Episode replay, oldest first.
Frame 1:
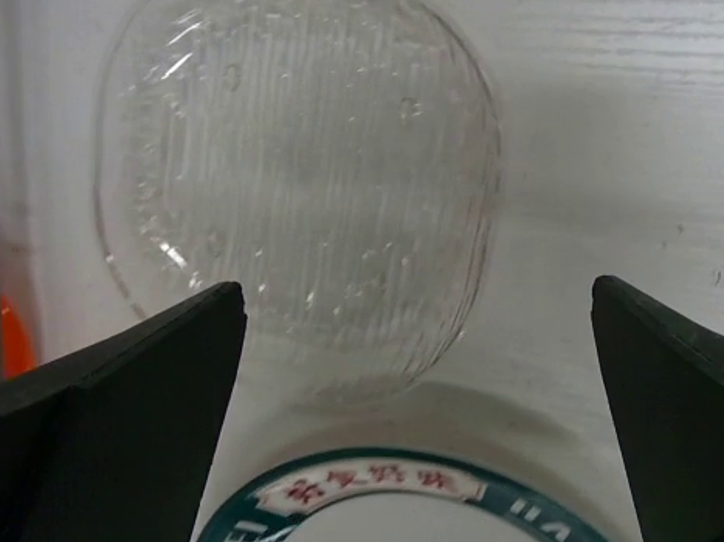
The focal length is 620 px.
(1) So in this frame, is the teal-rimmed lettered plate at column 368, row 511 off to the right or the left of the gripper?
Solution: Left
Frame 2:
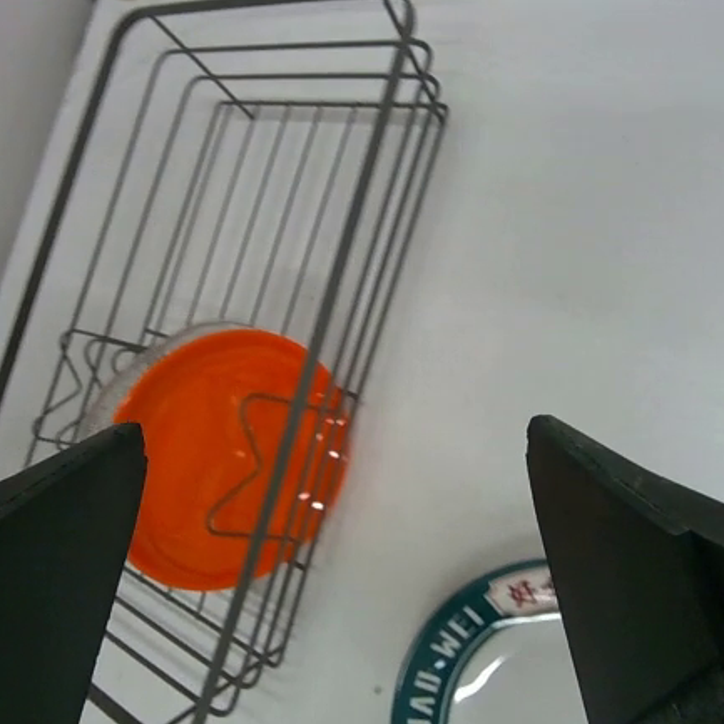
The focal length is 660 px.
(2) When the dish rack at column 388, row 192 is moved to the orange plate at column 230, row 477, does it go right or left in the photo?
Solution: Left
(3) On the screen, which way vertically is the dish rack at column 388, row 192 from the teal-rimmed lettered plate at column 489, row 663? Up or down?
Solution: Up
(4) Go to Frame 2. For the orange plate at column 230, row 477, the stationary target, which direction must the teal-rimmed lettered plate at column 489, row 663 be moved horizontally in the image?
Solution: Left
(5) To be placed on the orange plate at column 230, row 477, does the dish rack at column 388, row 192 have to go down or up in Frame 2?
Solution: Down
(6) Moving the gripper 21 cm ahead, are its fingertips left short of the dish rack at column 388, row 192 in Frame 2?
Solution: Yes
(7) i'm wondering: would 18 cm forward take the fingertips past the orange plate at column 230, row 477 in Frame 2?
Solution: Yes
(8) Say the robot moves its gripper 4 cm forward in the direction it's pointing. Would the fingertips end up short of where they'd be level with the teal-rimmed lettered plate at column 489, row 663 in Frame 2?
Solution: No
